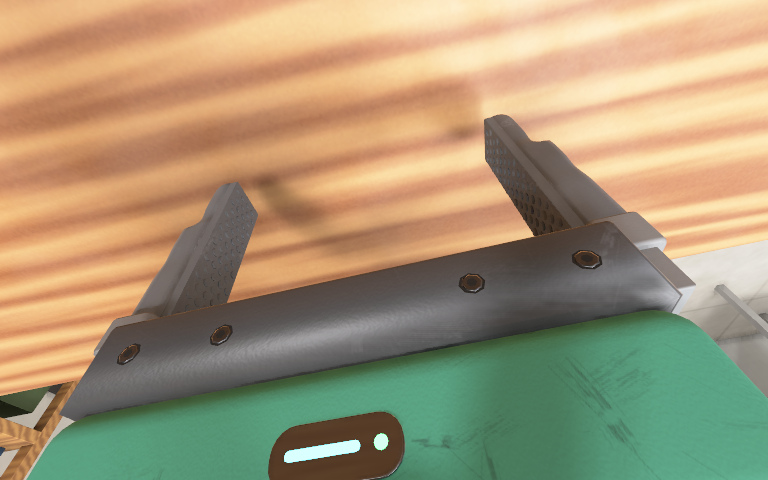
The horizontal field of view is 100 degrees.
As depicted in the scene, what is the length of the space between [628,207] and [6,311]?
411 millimetres

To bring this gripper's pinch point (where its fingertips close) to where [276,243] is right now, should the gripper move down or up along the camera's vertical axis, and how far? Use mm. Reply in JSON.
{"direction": "down", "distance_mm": 34}

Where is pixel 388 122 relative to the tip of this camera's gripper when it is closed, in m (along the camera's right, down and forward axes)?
(0.012, -0.023, 0.005)

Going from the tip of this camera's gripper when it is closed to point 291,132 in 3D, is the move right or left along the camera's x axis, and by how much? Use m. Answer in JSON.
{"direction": "left", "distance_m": 0.034}

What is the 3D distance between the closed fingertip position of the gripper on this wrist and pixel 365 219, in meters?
0.05

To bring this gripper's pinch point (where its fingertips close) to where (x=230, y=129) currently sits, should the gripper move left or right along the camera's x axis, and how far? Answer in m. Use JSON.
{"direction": "left", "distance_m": 0.061}

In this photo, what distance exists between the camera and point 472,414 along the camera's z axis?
44 millimetres

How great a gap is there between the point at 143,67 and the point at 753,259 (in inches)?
84.72

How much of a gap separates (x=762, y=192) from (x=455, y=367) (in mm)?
271

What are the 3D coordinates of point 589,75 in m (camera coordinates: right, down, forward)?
(0.092, -0.074, 0.146)

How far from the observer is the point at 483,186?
181 mm

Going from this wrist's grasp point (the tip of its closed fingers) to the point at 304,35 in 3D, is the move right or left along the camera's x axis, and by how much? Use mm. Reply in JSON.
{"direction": "left", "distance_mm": 21}

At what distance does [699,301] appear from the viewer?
1.61 m

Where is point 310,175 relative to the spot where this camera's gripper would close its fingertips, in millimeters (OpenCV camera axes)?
(-28, -2, 20)

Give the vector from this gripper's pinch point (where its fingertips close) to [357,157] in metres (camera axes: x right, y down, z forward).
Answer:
(-0.003, -0.010, 0.015)

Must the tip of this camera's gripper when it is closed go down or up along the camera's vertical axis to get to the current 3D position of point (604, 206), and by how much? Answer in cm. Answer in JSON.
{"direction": "down", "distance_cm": 2.3}

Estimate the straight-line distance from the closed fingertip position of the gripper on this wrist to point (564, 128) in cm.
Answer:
10.3

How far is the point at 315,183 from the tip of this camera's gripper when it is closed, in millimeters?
35

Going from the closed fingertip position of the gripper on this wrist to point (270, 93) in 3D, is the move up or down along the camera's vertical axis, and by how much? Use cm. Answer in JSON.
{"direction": "up", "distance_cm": 3.2}

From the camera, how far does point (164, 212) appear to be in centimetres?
17.7
